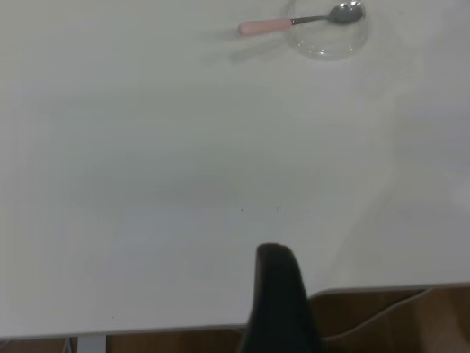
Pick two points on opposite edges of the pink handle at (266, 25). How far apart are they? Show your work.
True size ≈ 5.5 cm
Endpoints: (239, 30), (291, 22)
Size in the image = sqrt((291 - 239)^2 + (30 - 22)^2) = 53 px
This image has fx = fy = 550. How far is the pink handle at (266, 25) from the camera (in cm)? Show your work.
Depth = focal length * true size / size in the image = 550 * 5.5 / 53 = 57.1 cm
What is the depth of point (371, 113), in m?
0.531
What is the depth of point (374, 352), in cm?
135.8
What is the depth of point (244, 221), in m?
0.486
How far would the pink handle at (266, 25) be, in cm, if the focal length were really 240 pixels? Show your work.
Depth = focal length * true size / size in the image = 240 * 5.5 / 53 = 24.9 cm
